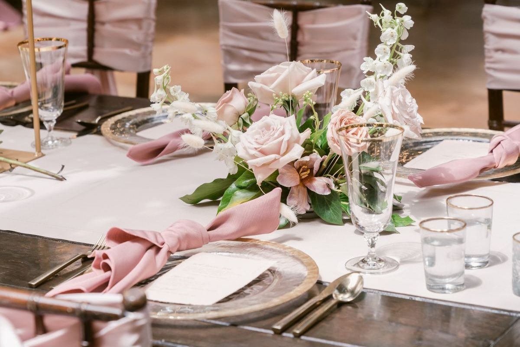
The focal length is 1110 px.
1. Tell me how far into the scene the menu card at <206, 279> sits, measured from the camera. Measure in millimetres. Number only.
1670
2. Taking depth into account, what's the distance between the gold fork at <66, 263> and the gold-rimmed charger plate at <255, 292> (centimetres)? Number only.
32.8
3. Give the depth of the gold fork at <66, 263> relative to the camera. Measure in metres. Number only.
1.760
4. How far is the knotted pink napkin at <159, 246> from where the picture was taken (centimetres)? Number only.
169.3
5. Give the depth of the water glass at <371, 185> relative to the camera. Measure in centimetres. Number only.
166.6
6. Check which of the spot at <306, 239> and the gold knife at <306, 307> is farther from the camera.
spot at <306, 239>
